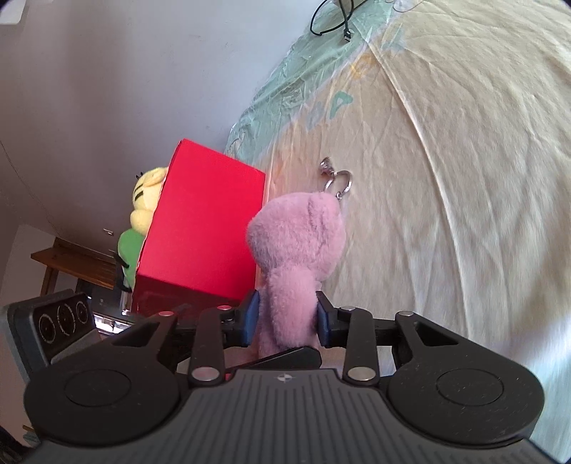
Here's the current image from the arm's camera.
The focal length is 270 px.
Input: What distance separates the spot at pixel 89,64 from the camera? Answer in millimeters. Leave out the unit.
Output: 504
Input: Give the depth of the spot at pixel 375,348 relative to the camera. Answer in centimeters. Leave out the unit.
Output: 6.8
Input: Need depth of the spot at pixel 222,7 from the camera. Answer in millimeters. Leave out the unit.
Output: 421
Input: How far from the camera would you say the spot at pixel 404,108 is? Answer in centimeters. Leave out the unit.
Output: 16.5
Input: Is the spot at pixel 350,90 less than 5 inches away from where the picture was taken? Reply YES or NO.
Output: NO
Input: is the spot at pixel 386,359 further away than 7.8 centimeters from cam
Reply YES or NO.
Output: YES
